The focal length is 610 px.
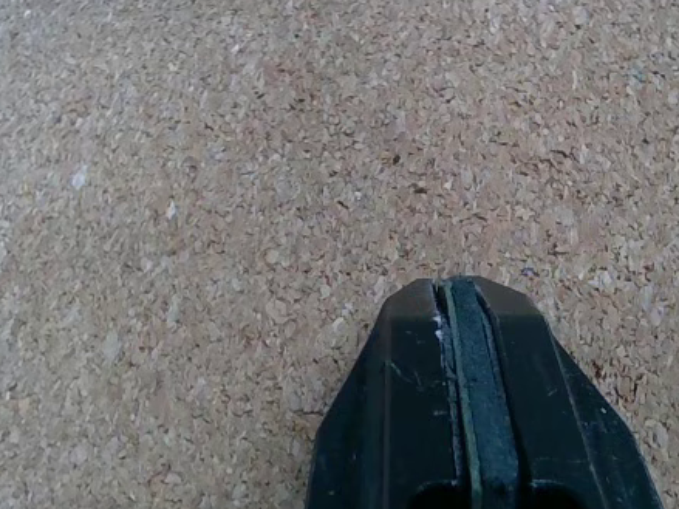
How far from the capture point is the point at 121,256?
0.127 meters

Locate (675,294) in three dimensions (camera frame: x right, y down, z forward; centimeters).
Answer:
(5.6, 0.7, 9.8)

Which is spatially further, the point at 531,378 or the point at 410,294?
the point at 410,294

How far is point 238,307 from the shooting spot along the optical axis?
4.61 inches

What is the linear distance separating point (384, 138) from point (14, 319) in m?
0.083

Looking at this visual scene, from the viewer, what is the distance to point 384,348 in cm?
7.2

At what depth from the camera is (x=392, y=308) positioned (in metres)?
0.085

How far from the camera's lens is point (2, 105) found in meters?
0.149

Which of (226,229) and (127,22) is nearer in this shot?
(226,229)

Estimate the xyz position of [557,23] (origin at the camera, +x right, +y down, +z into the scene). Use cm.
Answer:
(4.4, -4.7, 12.0)

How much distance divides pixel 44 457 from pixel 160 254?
4.3cm

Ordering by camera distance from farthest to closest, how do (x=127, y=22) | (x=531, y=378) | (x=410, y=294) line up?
(x=127, y=22)
(x=410, y=294)
(x=531, y=378)

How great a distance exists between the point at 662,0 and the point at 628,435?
0.094 m

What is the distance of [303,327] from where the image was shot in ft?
0.369

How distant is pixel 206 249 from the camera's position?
0.123 meters

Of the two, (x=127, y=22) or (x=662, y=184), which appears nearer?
(x=662, y=184)

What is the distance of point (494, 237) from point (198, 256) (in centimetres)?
5.7

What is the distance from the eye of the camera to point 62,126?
0.468ft

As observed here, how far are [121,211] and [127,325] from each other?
25 mm

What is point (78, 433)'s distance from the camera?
117mm

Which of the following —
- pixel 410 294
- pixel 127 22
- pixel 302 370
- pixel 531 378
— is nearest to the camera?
pixel 531 378

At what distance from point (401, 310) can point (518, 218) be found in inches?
1.53

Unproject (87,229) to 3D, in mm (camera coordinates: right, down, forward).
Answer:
(-52, -5, 131)
